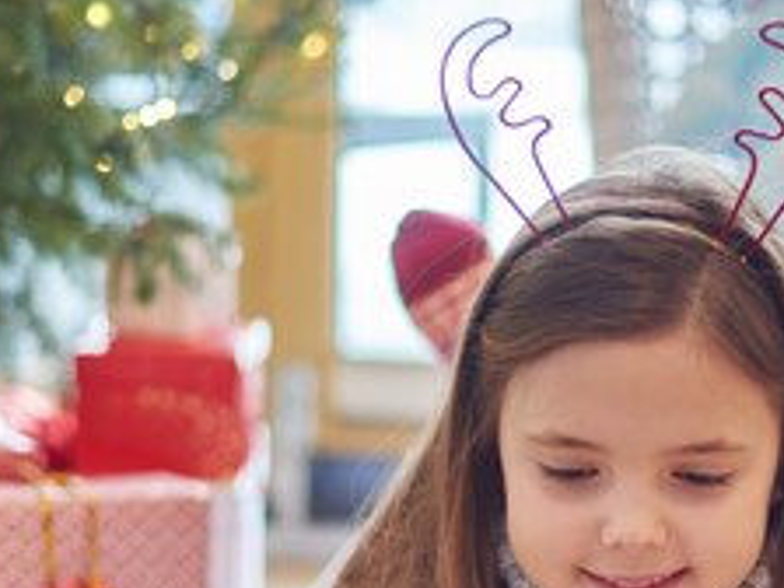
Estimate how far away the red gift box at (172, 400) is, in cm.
201.2
